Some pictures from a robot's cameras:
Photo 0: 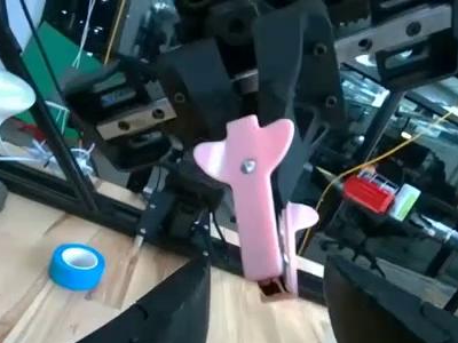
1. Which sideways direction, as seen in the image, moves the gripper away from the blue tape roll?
right
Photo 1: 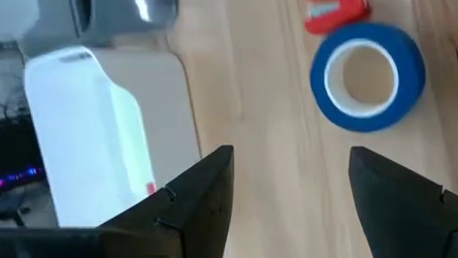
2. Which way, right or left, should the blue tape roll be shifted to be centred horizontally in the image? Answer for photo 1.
left
